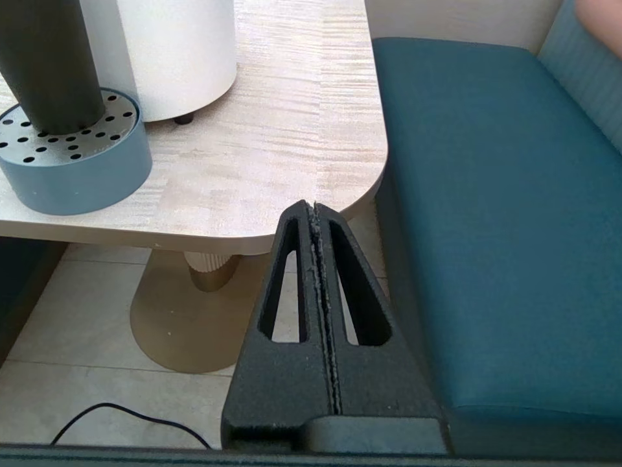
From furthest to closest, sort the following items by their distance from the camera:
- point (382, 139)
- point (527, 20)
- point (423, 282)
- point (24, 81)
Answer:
point (527, 20) > point (423, 282) > point (382, 139) > point (24, 81)

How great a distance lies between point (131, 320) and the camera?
1.05 m

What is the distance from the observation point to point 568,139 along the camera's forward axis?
995 millimetres

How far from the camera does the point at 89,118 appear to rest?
32.3 cm

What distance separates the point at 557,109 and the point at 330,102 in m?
0.86

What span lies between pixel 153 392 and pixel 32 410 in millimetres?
273

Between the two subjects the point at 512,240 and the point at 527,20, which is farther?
the point at 527,20

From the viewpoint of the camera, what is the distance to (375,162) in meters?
0.40

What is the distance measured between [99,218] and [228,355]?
76.0 centimetres

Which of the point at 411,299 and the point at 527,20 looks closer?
the point at 411,299

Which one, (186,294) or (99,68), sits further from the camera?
(186,294)

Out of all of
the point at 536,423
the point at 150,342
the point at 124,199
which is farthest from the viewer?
the point at 150,342

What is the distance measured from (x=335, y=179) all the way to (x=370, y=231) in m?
0.93

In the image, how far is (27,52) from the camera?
266 millimetres

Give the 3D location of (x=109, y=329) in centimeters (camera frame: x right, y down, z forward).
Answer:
(-52.4, 24.8, 103.4)

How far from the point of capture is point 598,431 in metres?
0.60

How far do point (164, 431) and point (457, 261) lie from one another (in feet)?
2.31

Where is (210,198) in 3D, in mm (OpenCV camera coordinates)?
(-86, -29, 345)

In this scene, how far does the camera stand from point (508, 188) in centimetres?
86.6

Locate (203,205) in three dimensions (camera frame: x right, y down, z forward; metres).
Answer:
(-0.090, -0.024, 0.340)

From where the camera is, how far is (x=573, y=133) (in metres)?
1.01

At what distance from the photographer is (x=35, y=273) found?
103.2 centimetres

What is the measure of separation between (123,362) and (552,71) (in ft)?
4.70
